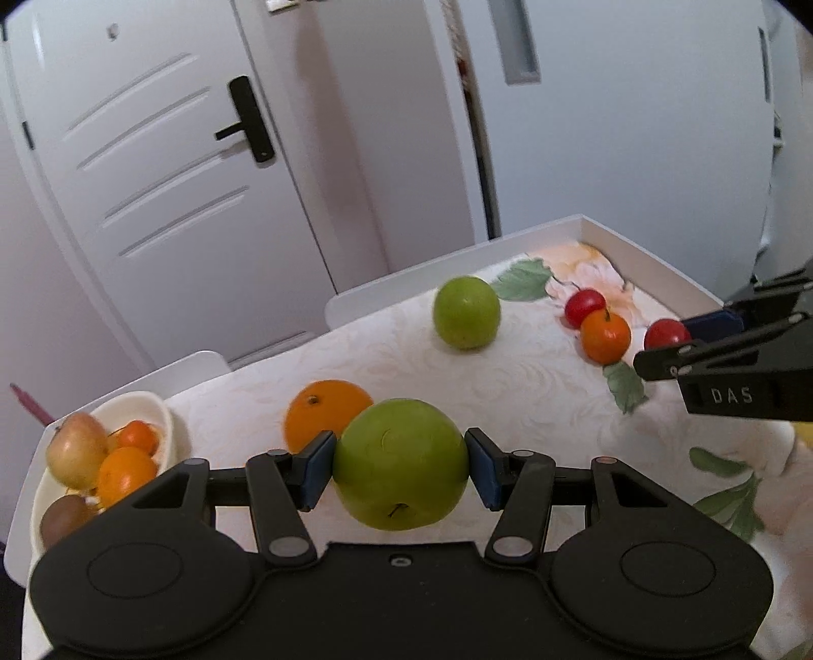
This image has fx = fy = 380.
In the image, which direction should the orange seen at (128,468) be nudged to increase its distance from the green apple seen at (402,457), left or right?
left
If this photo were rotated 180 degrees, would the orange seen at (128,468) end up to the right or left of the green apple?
right
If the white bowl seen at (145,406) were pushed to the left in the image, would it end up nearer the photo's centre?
no
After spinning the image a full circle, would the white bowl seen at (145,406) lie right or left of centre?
left
